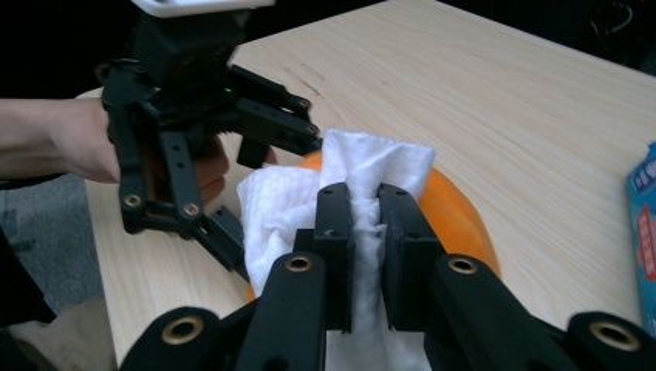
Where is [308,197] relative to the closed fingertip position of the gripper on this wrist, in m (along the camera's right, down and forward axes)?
(-0.015, -0.003, 0.002)

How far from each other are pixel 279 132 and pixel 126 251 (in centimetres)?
17.0

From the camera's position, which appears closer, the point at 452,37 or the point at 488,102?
the point at 488,102

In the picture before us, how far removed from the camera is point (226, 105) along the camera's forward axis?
18.6cm

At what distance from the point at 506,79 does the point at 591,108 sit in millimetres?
94

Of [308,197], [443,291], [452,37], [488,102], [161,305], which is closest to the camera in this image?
[443,291]

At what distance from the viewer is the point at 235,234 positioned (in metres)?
0.14

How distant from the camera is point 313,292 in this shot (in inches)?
2.34

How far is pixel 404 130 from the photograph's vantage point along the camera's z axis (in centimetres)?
34.9

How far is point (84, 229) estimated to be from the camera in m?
1.14

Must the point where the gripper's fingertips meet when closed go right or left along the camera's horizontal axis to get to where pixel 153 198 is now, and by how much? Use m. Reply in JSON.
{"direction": "left", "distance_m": 0.088}

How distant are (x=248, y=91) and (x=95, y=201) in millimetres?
204

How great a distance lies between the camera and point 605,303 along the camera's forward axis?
0.21 m

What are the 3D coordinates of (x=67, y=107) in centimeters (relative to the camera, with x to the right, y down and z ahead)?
(-15.5, -4.6, 19.8)

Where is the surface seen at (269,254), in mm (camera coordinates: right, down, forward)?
(-16, 19, 94)

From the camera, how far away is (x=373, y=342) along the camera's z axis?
0.09 meters

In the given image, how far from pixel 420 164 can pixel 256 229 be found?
0.207 ft

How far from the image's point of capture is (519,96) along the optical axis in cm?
38.2

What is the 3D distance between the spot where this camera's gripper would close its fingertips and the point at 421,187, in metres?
0.03

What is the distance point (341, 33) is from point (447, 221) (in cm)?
47.1

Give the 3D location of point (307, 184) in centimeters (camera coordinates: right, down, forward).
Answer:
(-0.7, 0.0, 11.5)

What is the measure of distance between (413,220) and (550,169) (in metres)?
0.28

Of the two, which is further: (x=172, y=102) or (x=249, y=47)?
(x=249, y=47)

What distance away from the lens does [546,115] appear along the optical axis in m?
0.35

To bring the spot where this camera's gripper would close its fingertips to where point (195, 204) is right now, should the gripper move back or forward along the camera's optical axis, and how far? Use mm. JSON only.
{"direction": "forward", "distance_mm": 32}

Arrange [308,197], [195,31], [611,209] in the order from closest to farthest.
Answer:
[308,197]
[195,31]
[611,209]
